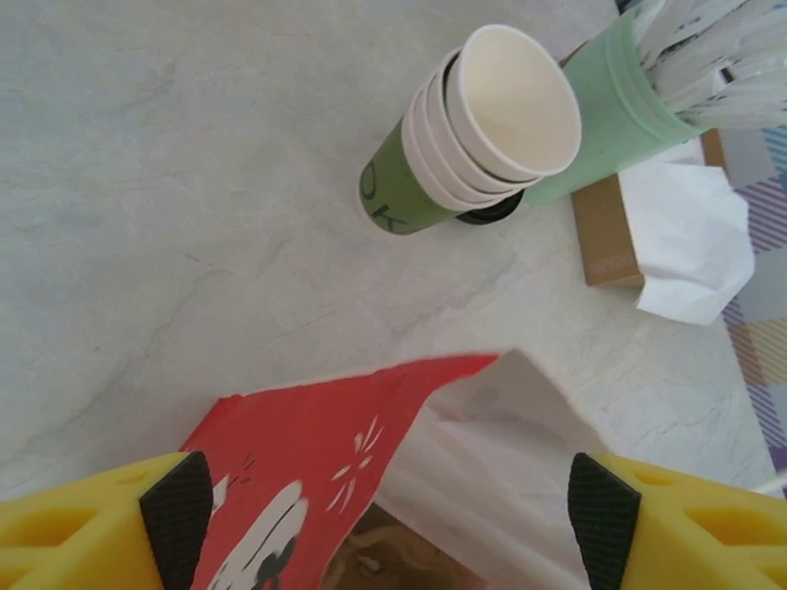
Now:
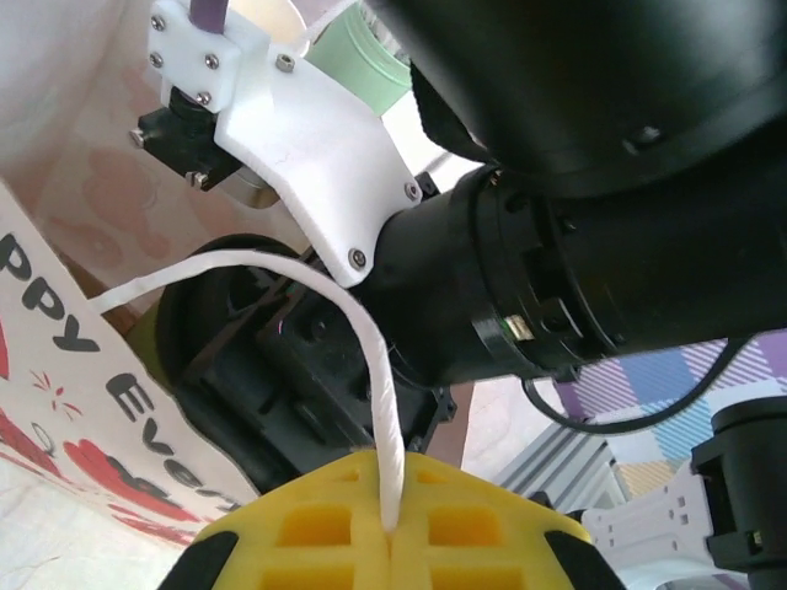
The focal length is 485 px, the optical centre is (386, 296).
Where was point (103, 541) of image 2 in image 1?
out of view
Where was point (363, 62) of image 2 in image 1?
[626, 118]
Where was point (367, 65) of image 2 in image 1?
[630, 123]
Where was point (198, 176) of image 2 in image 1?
moved
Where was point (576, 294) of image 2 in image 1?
out of view
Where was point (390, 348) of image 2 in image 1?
out of view
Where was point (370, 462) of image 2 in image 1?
moved
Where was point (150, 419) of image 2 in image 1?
moved
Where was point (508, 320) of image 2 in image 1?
out of view
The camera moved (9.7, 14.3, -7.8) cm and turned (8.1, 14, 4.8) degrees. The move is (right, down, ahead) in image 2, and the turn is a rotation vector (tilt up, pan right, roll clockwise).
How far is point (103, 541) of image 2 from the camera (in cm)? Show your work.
In image 1: out of view, so can't triangulate
Estimated depth ≈ 31.5 cm
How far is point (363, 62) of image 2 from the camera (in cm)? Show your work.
In image 1: (626, 118)
Lens distortion: small
With the camera's turn undone = (626, 118) rotated by (-8.1, -14, -4.8) degrees = (475, 191)
Disparity in y = 191 - 62 = 129 px
Pixels from centre = 191 - 296 = -105 px
Depth = (focal length * move down - pixels from centre * move ahead) / disparity = (485 * 14.3 - (-105) * (-7.8)) / 129 = (6935.5 - 819) / 129 = 6116.5 / 129 = 47.4 cm
